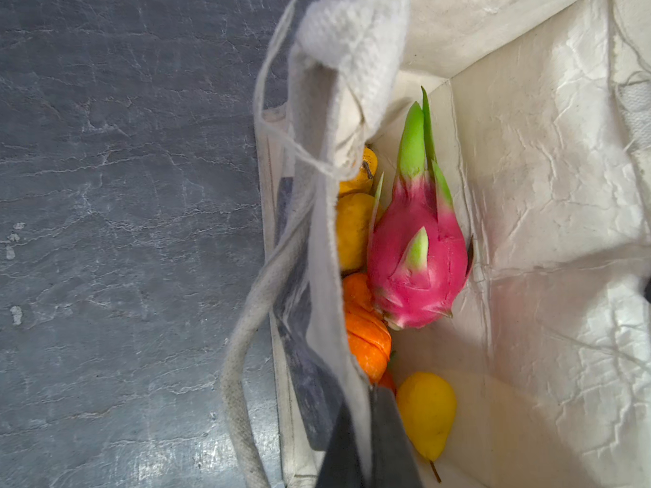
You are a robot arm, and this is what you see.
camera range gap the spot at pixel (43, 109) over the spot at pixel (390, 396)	21.9cm.
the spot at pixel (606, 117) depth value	16.2cm.
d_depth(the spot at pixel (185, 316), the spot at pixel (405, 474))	26.0cm.
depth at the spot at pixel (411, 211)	25.6cm.
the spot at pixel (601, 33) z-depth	14.9cm.
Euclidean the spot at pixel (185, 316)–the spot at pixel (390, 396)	28.0cm.
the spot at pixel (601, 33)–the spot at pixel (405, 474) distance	21.4cm.
